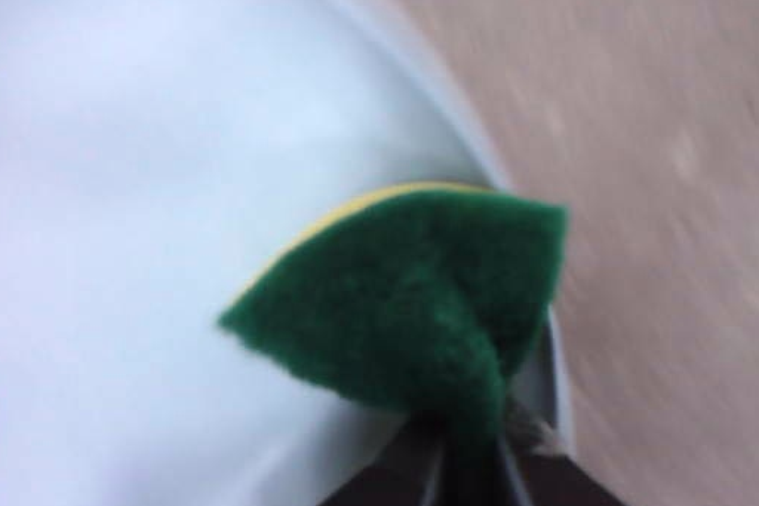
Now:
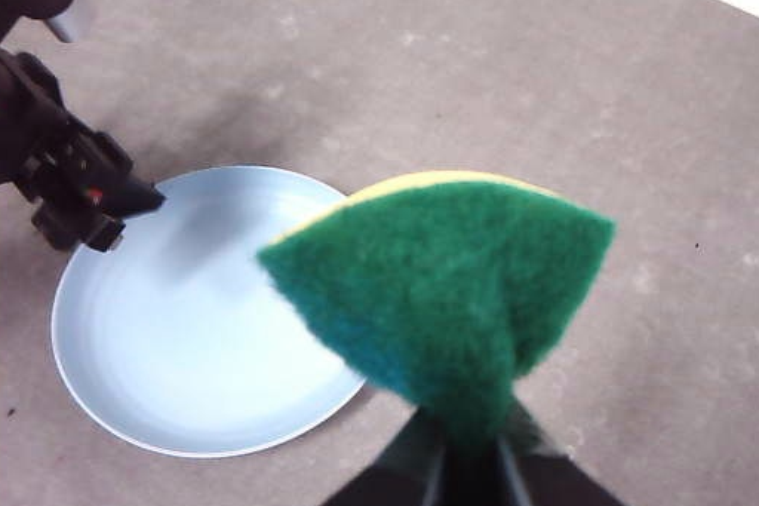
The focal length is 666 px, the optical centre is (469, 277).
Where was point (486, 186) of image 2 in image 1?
moved
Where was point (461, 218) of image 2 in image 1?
moved
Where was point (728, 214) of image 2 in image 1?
out of view
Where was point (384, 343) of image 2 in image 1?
moved
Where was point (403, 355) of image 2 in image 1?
moved
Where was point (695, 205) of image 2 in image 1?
[752, 61]
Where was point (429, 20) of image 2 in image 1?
out of view
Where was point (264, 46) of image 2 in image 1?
out of view
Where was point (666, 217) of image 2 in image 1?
[715, 73]
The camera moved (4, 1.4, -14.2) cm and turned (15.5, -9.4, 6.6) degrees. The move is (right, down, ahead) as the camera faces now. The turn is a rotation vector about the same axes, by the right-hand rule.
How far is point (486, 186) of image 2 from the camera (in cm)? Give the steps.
Match in image 1: it moved, so can't triangulate
Depth by eye ≈ 10.5 cm
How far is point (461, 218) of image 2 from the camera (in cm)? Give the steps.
Match in image 1: it moved, so can't triangulate
Depth by eye ≈ 10.3 cm
